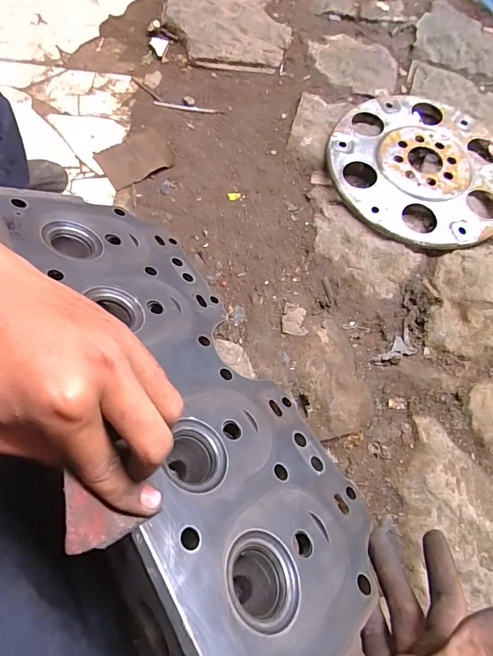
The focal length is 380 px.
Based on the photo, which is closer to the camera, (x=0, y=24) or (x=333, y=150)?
(x=333, y=150)

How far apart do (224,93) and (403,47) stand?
0.308 meters

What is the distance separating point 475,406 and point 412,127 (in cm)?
39.4

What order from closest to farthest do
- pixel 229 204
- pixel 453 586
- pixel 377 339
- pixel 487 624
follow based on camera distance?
pixel 487 624
pixel 453 586
pixel 377 339
pixel 229 204

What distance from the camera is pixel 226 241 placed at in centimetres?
49.3

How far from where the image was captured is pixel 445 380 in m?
0.445

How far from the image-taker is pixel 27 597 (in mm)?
242

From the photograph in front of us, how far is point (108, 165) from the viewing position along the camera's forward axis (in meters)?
0.521

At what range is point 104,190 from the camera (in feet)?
1.689

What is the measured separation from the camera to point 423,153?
533 mm

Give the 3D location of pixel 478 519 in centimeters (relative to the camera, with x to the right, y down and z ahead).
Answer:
(23.6, 19.4, 40.1)

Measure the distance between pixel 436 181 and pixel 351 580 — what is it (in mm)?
475

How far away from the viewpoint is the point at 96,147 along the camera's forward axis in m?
0.528

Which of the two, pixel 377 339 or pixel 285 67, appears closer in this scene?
pixel 377 339

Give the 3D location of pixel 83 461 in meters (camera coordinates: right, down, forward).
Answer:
(-0.077, 0.062, 0.183)

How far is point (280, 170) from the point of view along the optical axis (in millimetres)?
535

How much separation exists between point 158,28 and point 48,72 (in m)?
0.195

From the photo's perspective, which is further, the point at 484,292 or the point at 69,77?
the point at 69,77

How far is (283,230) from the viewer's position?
1.650ft

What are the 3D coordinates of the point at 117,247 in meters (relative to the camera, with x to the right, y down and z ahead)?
(-0.124, -0.077, 0.359)

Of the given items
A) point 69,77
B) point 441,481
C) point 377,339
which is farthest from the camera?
point 69,77

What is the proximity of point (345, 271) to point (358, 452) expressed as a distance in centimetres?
21.3

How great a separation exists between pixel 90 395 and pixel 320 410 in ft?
0.978
